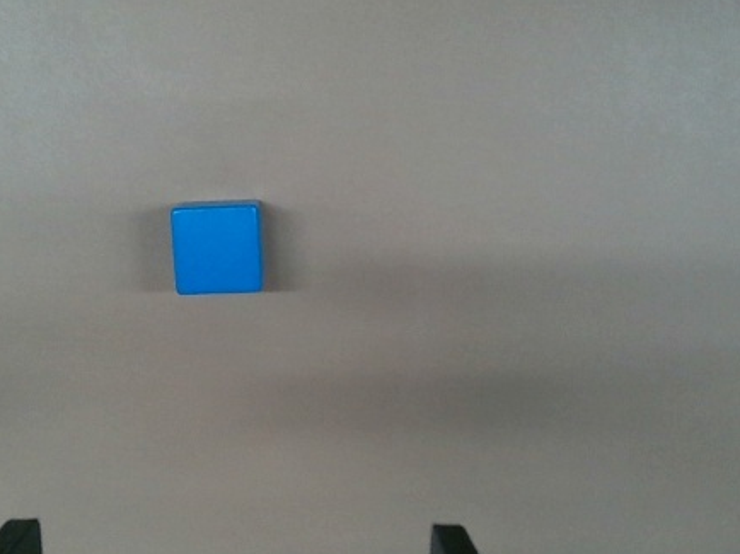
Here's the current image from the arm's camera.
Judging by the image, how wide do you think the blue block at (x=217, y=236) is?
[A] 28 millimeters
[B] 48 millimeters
B
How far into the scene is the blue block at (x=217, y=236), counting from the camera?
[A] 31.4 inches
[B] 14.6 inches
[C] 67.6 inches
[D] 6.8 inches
B
